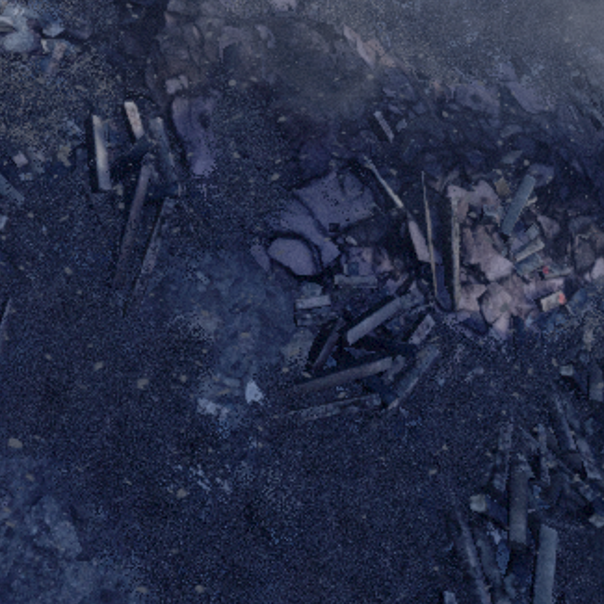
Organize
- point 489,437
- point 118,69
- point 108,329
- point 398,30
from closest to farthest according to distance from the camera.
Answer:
point 108,329
point 118,69
point 489,437
point 398,30

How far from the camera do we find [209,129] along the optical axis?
8.20m

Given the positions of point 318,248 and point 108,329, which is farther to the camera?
point 318,248

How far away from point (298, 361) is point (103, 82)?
4581 mm

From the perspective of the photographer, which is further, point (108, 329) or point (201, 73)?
point (201, 73)

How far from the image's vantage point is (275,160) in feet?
28.7

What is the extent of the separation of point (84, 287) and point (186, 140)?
2580 mm

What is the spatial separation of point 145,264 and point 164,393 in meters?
1.58

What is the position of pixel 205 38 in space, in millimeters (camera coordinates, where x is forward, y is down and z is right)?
(8470, -3963, -1462)

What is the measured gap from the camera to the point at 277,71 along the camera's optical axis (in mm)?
9177

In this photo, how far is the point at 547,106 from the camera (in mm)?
12230

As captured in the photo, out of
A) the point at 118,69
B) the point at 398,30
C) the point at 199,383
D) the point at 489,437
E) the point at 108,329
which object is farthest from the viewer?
the point at 398,30

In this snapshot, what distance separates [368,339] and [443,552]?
280 centimetres

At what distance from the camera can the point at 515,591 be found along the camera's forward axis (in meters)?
7.73

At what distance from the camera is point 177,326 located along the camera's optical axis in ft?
24.3

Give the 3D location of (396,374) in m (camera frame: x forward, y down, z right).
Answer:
(8.50, 0.95, 1.24)

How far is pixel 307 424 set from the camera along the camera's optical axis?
7660 millimetres

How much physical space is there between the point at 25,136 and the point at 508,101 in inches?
355

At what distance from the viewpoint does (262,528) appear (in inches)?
281

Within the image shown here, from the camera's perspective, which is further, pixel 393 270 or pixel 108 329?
pixel 393 270

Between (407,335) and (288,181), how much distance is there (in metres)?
2.79

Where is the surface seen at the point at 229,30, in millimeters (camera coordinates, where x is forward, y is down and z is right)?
(8908, -4269, -1154)

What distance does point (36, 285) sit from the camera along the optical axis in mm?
6422
